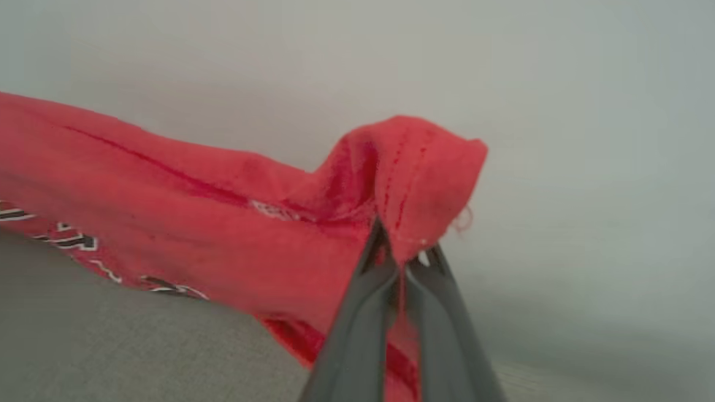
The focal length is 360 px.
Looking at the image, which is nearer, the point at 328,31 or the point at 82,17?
the point at 328,31

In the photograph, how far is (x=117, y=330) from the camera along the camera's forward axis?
23.8cm

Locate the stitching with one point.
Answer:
(401,200)

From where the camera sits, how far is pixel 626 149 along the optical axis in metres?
0.225

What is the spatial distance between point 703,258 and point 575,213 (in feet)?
0.384

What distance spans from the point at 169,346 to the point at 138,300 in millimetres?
48

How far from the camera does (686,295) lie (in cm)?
28.5

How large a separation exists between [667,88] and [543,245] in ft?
0.516

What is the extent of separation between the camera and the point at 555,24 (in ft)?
0.634

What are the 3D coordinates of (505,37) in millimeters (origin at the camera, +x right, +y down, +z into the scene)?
(91, -101, 207)

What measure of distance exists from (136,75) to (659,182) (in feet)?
1.409

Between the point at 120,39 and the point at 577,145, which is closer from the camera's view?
the point at 577,145

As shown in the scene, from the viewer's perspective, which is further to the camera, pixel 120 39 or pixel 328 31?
pixel 120 39

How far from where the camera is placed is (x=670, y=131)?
8.20 inches

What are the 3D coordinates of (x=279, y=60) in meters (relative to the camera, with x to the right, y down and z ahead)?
(-0.057, -0.104, 0.268)

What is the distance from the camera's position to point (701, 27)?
0.552 ft

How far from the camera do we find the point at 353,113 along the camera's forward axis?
0.910ft

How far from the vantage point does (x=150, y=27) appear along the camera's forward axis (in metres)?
0.284
